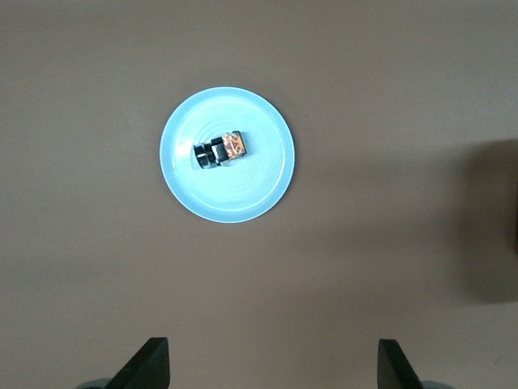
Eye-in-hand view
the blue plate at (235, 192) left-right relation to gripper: Left
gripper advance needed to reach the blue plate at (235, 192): 354 mm
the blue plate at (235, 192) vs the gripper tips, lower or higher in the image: Higher
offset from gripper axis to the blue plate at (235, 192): 78 mm left, 77 mm up
